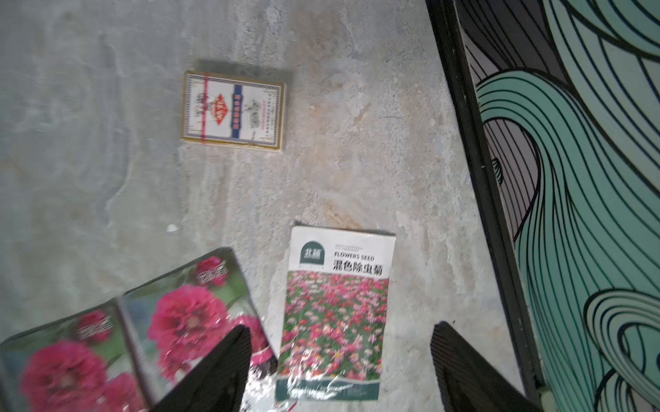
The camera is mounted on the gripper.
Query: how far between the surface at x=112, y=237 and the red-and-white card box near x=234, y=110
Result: 0.164 meters.
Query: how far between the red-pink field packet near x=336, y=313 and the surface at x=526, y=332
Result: 0.249 meters.
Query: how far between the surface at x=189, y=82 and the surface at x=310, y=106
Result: 0.113 meters.
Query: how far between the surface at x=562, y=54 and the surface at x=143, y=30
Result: 0.368 meters.
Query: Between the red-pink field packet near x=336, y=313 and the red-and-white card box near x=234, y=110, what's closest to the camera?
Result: The red-and-white card box.
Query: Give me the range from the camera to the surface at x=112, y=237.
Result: 0.222 meters.
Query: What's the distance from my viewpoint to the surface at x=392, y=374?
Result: 0.268 meters.
